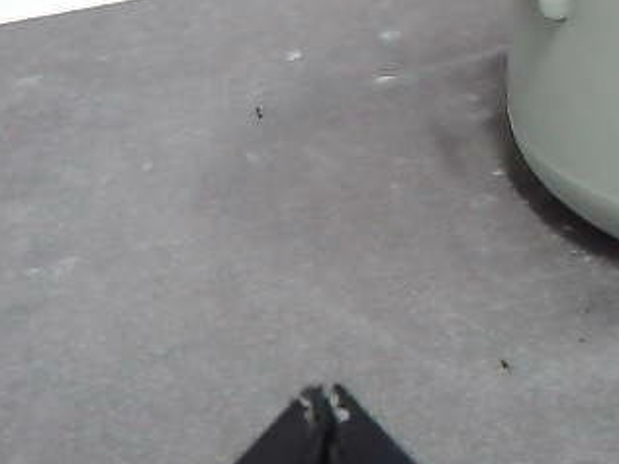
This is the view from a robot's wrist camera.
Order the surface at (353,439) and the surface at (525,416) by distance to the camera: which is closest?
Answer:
The nearer one is the surface at (353,439).
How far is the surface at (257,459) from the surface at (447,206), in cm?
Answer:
My estimate is 31.3 centimeters.
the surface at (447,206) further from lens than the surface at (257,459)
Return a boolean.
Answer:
true
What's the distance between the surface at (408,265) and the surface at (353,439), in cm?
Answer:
Somewhere around 26.8 centimeters.
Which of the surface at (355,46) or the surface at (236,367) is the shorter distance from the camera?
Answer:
That would be the surface at (236,367).
